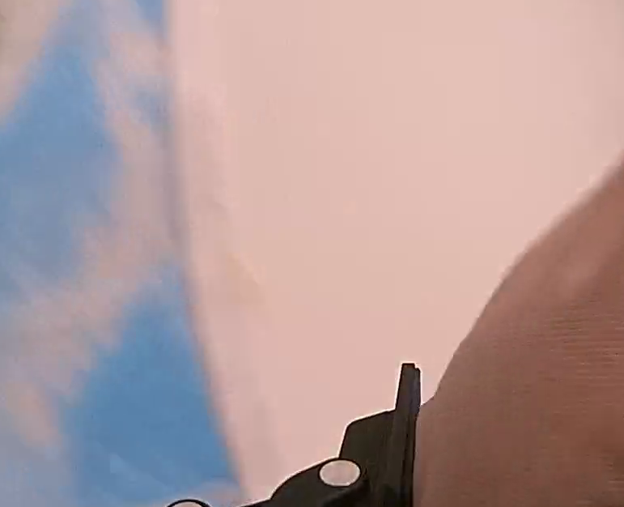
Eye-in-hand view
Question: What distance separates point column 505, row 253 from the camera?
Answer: 463 mm

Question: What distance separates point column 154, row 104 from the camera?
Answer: 311 mm

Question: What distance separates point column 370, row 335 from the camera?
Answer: 367 mm

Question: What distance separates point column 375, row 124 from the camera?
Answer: 407 mm

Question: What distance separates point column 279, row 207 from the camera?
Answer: 350 mm

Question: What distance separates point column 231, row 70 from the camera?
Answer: 344 mm

